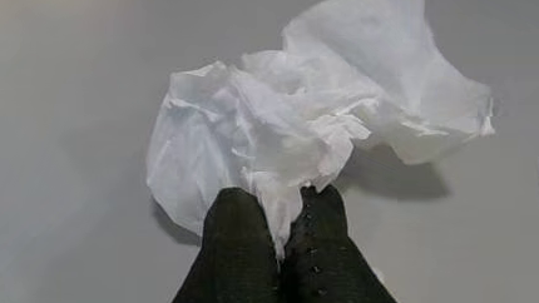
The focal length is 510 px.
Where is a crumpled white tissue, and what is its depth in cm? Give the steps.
Pixel: (319, 120)
Edge pixels: (156, 203), (435, 45)
Apparent span = √((435 − 156)² + (203 − 45)²) = 321 px
Real span ≈ 8.1 cm
Distance from the camera = focal length × real span / apparent span = 510 × 8.1 / 321 = 12.9 cm
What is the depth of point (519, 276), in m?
0.112
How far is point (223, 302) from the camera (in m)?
0.063
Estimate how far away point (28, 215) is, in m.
0.123
